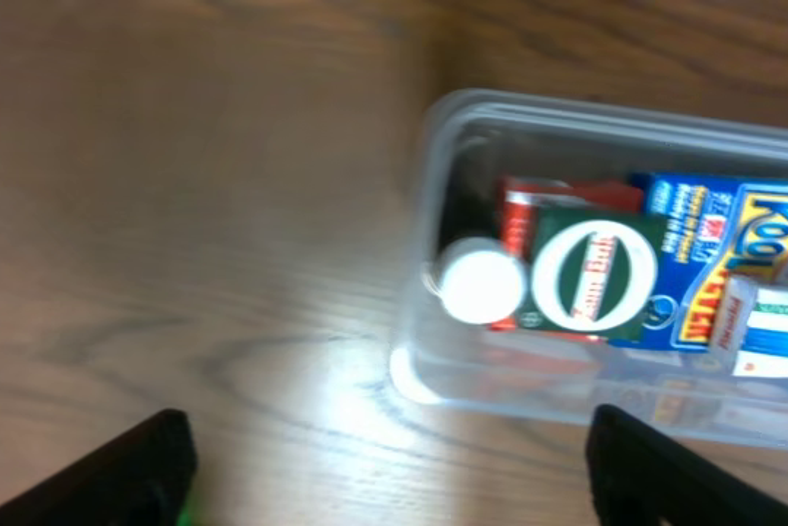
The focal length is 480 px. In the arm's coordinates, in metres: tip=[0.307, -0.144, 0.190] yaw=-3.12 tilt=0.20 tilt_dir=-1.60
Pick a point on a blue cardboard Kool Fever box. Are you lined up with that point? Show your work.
Blue cardboard Kool Fever box: at (752, 227)
Spot straight below the gripper: (375, 237)
Offset right in the image: about 0.197 m
Offset up in the image: about 0.015 m
Image right, in the arm's axes = (cos(yaw), sin(yaw)) = (cos(-3.12), sin(-3.12)) = (-1.000, -0.022)
Image up, in the arm's axes = (-sin(yaw), cos(yaw)) = (0.022, -1.000)
Move = offset right * image right + offset up * image up = 0.197 * (-1.000, -0.022) + 0.015 * (0.022, -1.000) = (-0.197, -0.019) m
Goal = tip + move = (0.307, -0.144) + (-0.197, -0.019) = (0.110, -0.163) m
Length of the move = sqrt((-0.197)^2 + (-0.019)^2) = 0.198 m
Lined up (within 0.02 m)? 0.198 >= 0.02, so no
